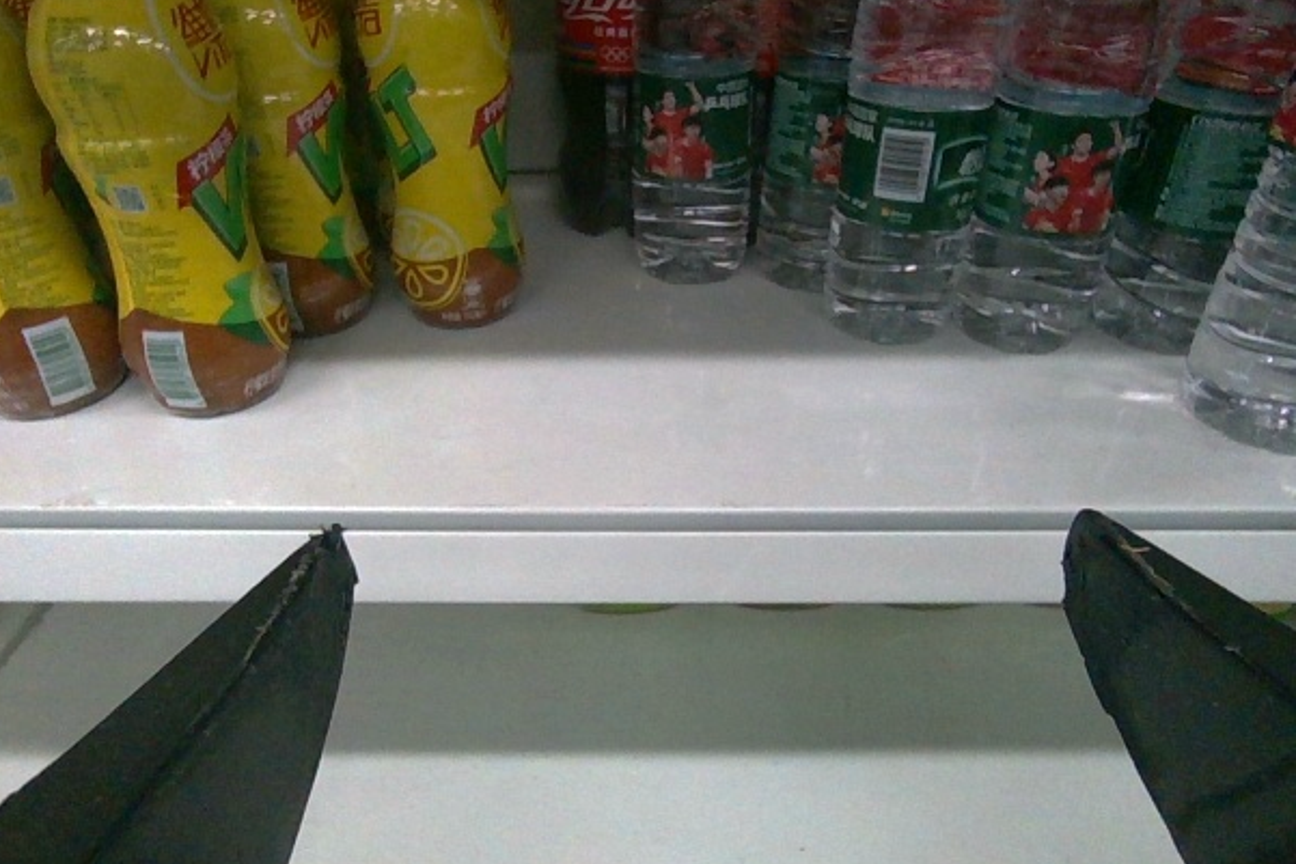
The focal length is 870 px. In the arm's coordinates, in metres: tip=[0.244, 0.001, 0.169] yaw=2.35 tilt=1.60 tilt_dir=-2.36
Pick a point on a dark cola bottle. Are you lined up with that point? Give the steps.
Dark cola bottle: pixel (598, 74)
Where the gripper would land, going straight down: below the image
Error right in the image ≈ -0.021 m
Error up in the image ≈ 0.428 m
Image right, in the arm's axes = (cos(yaw), sin(yaw)) = (cos(2.35), sin(2.35)) = (-0.703, 0.711)
Image up, in the arm's axes = (-sin(yaw), cos(yaw)) = (-0.711, -0.703)
Move = error right × image right + error up × image up = -0.021 × (-0.703, 0.711) + 0.428 × (-0.711, -0.703) = (-0.290, -0.316) m
New position = tip + move = (0.244, 0.001) + (-0.290, -0.316) = (-0.046, -0.315) m
Length of the move = √((-0.290)² + (-0.316)²) = 0.429 m
Lined up (within 0.02 m)? 0.429 ≥ 0.02, so no
